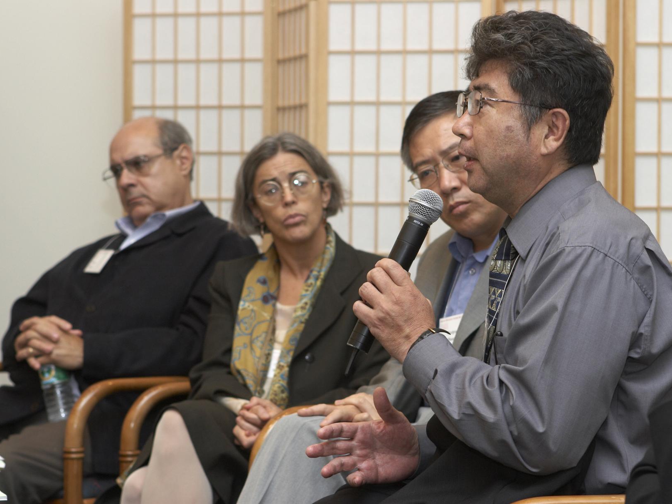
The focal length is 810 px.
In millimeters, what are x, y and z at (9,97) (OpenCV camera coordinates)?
(-1756, -829, 4386)

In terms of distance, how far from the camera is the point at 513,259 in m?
1.65

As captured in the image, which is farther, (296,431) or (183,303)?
(183,303)

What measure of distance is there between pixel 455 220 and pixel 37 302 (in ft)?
6.44

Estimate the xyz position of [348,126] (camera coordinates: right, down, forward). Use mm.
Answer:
(56, -559, 3615)

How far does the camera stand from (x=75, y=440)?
2.64 meters

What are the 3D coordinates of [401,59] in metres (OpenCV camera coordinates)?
(0.29, -0.85, 3.57)

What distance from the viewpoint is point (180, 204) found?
3.60 m

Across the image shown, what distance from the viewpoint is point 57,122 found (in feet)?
14.5

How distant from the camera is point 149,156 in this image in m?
3.52

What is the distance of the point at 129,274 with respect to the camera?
3.23 meters

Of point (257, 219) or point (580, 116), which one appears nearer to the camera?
point (580, 116)

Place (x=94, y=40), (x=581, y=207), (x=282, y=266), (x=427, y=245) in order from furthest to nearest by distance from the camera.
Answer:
1. (x=94, y=40)
2. (x=427, y=245)
3. (x=282, y=266)
4. (x=581, y=207)

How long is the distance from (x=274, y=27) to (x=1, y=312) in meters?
2.10

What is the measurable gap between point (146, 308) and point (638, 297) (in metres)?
2.14

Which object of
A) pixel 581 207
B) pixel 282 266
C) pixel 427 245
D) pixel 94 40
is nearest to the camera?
pixel 581 207

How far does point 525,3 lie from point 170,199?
5.84 feet

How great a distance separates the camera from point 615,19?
3350 millimetres

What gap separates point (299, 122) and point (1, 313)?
1.97 metres

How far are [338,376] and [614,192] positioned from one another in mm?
1525

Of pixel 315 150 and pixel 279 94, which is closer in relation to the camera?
pixel 315 150

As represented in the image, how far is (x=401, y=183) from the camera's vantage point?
3618 millimetres

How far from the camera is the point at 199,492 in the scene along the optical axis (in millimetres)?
2342
